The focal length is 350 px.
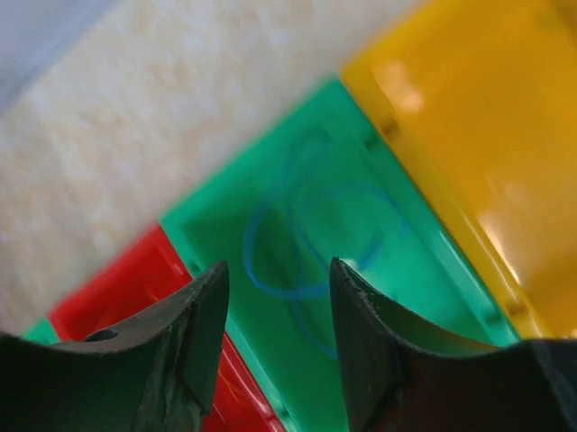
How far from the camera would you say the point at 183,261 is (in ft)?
0.628

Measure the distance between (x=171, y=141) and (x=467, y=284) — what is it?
0.759 feet

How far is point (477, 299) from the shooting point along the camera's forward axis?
0.143m

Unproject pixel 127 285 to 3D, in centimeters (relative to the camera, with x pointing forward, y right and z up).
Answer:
(22.9, -10.5, -4.4)

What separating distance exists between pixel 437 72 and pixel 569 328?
154mm

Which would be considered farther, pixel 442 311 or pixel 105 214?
pixel 105 214

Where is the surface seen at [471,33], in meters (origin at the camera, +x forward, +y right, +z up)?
(0.185, 0.097, 0.098)

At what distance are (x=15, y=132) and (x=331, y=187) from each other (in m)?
0.319

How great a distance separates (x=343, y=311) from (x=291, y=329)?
0.396 feet

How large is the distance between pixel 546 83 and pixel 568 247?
0.297ft

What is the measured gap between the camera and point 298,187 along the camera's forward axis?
9.56 inches

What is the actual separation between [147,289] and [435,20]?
23.0cm

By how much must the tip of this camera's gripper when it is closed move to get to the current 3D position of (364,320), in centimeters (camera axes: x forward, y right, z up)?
(-6.3, 2.2, -0.5)

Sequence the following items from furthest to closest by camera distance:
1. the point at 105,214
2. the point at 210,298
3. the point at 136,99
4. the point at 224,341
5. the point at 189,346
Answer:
the point at 105,214, the point at 136,99, the point at 224,341, the point at 210,298, the point at 189,346

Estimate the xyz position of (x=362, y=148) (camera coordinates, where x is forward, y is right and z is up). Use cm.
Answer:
(15.3, 3.2, 3.0)

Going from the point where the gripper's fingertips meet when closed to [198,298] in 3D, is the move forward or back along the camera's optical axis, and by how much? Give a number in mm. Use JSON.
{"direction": "back", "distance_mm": 50}

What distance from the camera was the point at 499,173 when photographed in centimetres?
20.1

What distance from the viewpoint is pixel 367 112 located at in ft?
0.491

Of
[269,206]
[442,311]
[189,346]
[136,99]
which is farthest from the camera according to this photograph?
[136,99]

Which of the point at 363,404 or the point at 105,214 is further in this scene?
the point at 105,214

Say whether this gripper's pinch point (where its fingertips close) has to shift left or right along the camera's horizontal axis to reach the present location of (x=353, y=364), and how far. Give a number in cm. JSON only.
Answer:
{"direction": "right", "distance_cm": 2.2}

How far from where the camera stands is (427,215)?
0.477 feet

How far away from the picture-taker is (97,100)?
0.983ft

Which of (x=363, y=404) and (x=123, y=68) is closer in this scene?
(x=363, y=404)

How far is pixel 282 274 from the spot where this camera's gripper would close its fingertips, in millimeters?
105

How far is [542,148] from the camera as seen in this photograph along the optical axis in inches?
7.57

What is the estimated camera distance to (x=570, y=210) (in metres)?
0.192
